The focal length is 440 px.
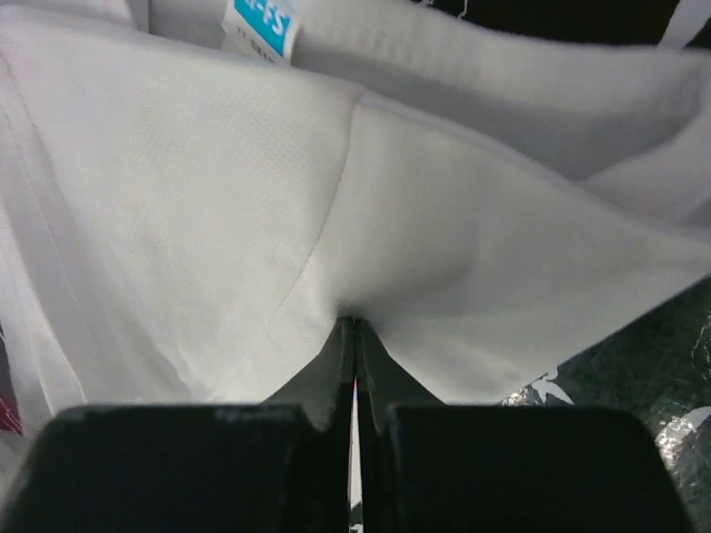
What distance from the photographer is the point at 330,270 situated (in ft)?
0.428

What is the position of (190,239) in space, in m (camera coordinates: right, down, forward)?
(-0.056, -0.011, 0.143)

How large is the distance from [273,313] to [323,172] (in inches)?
2.27

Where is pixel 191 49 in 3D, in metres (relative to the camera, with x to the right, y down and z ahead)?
(-0.043, -0.056, 0.109)

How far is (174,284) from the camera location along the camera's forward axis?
15.9 centimetres

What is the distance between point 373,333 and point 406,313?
0.012m

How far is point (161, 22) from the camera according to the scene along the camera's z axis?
0.387 ft

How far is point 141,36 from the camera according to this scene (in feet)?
0.372

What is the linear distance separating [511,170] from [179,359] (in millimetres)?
154

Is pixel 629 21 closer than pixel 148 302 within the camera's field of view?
Yes

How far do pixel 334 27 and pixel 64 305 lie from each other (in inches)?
6.39

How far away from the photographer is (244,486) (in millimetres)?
30

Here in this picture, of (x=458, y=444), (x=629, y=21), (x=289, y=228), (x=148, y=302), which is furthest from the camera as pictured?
(x=148, y=302)

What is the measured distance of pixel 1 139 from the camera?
0.148 m

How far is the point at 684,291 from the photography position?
10.5 cm

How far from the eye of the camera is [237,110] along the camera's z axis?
0.112 m

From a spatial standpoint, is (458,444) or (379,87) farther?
(379,87)
